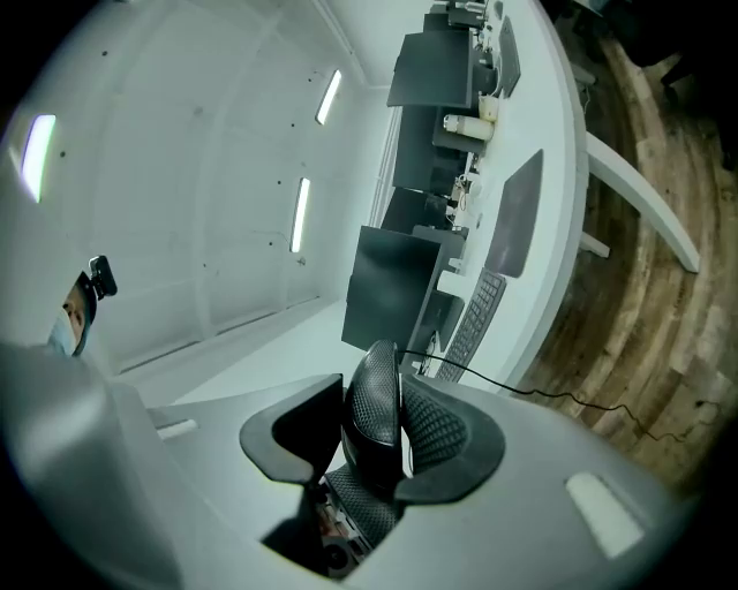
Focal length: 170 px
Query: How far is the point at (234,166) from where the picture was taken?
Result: 1.72 meters.
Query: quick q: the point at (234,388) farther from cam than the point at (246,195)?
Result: No.
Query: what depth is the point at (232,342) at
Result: 2.14 meters.
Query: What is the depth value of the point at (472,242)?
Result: 0.62 meters.
